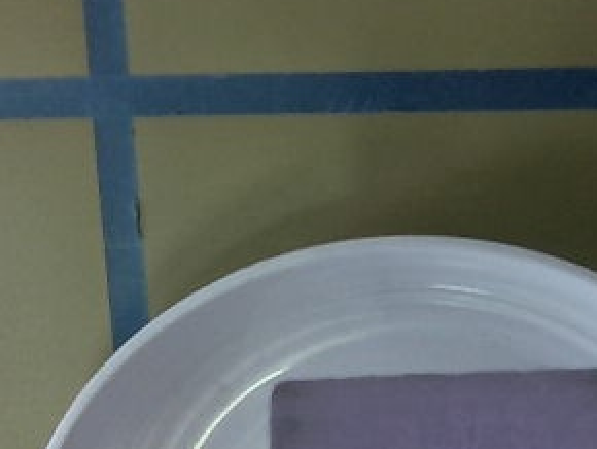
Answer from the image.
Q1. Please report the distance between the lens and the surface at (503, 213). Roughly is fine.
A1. about 23 centimeters

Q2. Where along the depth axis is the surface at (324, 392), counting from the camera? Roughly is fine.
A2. about 15 centimeters

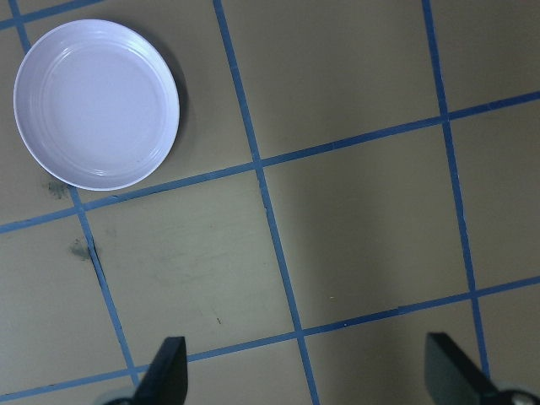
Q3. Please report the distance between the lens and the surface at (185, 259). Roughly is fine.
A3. about 52 centimeters

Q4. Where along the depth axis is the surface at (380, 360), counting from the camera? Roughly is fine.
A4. about 54 centimeters

